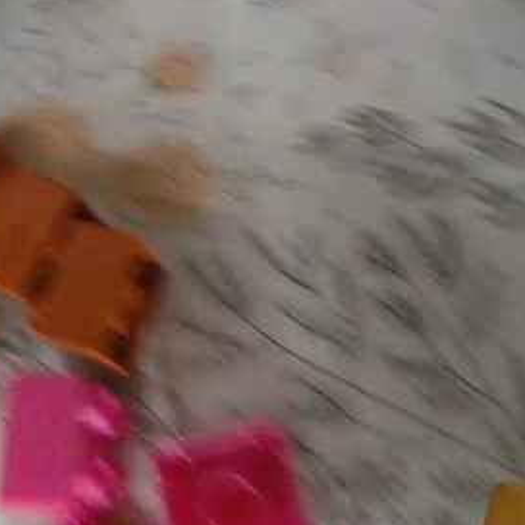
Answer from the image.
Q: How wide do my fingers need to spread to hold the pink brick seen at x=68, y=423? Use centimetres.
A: around 2.8 cm
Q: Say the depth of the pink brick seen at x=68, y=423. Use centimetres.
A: around 17.5 cm
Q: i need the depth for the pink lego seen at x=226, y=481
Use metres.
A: around 0.173 m
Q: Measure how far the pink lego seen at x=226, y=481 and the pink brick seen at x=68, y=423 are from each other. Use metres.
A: around 0.039 m
